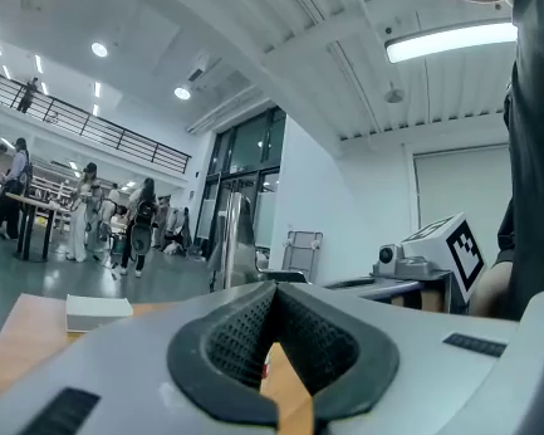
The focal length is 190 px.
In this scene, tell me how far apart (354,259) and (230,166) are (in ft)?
11.57

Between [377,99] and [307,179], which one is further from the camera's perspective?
[307,179]

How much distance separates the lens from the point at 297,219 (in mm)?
3114

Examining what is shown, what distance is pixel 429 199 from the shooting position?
206.7 centimetres

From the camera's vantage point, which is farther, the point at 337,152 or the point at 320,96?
the point at 337,152

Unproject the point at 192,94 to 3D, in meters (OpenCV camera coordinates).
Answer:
(-2.035, -3.042, 3.976)

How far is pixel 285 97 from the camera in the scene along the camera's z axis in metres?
1.68

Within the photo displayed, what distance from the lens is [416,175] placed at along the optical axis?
2180 mm

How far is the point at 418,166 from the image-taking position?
85.20 inches

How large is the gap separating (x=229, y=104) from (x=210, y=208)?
8.352 feet

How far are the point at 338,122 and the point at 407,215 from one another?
1.55 metres

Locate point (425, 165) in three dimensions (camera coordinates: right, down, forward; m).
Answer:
(2.118, -0.658, 2.116)

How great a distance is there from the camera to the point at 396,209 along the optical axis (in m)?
2.24

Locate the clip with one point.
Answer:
[235, 242]

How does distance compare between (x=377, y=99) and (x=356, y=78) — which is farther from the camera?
(x=377, y=99)

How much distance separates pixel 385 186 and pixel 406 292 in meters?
2.71

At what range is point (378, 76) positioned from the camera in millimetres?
1429

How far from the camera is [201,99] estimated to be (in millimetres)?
4144
